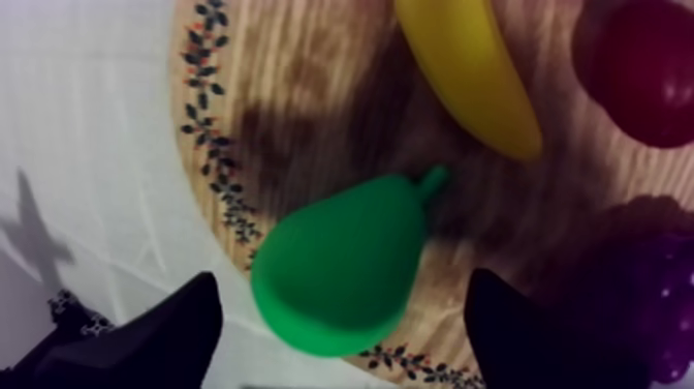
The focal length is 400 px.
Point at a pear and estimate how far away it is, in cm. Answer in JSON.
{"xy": [346, 264], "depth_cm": 13.9}
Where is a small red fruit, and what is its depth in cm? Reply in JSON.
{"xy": [645, 73], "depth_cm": 9.0}
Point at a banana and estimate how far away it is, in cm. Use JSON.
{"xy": [471, 73], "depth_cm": 11.5}
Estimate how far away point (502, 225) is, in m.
0.165
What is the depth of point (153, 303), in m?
0.288
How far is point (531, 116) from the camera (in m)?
0.125
